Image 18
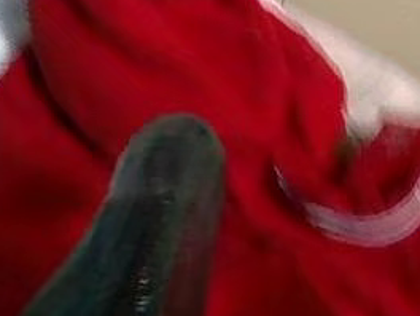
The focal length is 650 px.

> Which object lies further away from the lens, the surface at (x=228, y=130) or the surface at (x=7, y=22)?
The surface at (x=7, y=22)
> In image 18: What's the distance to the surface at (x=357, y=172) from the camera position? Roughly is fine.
203 millimetres
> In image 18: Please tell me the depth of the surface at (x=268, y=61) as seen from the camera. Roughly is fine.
195 millimetres
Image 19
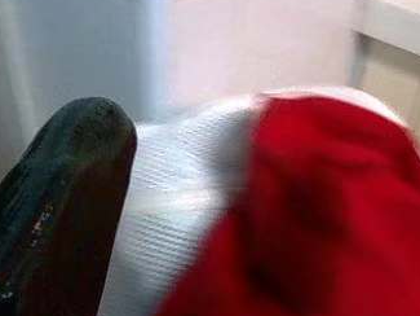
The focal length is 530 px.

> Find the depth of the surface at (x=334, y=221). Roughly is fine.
163 millimetres
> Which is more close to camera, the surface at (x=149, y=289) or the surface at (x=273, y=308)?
The surface at (x=273, y=308)
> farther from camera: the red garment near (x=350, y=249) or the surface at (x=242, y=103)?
The surface at (x=242, y=103)
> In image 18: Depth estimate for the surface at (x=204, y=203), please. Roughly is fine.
83 millimetres
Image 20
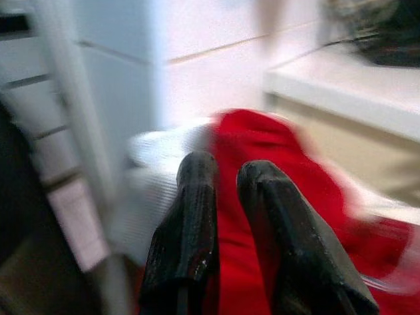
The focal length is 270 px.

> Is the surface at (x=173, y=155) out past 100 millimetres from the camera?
Yep
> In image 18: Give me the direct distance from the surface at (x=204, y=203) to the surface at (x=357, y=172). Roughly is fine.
129 millimetres
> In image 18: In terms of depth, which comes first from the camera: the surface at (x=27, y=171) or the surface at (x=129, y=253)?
The surface at (x=129, y=253)
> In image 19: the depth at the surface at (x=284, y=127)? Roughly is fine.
181 millimetres
